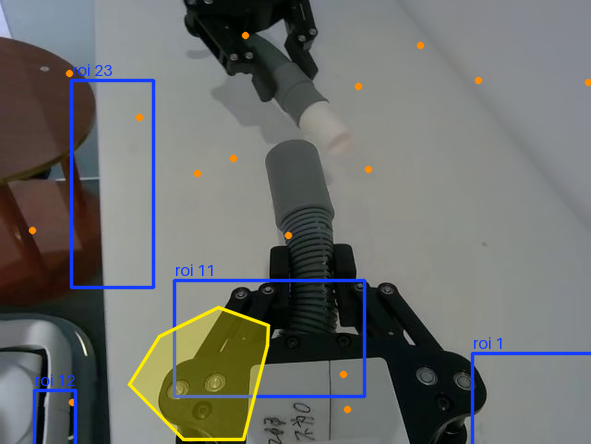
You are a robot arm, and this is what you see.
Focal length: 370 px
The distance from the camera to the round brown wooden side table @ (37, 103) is 71.6 centimetres.
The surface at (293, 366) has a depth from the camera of 11.5 centimetres.
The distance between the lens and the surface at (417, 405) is 10.2 centimetres.
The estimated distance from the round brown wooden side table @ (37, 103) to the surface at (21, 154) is 14.9 centimetres.
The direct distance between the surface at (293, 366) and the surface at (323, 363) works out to 1.0 centimetres.
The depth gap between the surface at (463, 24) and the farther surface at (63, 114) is 13.6 centimetres.
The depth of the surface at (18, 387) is 71.9 centimetres.
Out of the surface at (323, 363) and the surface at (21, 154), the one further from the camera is the surface at (21, 154).
